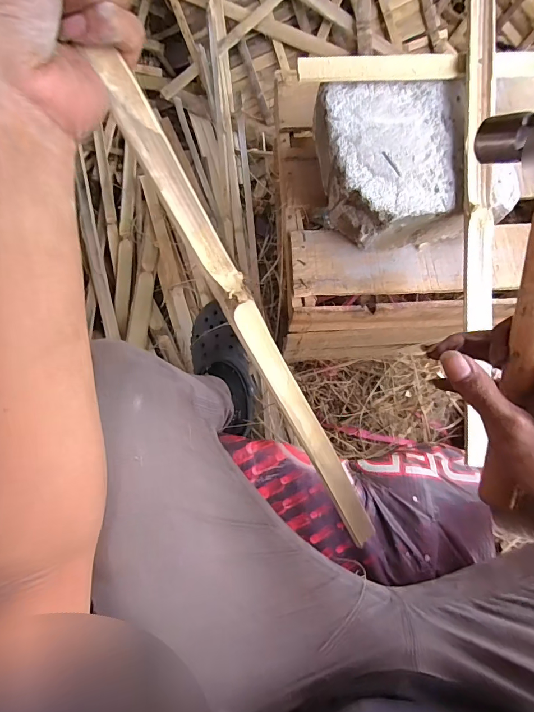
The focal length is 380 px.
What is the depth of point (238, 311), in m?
0.250
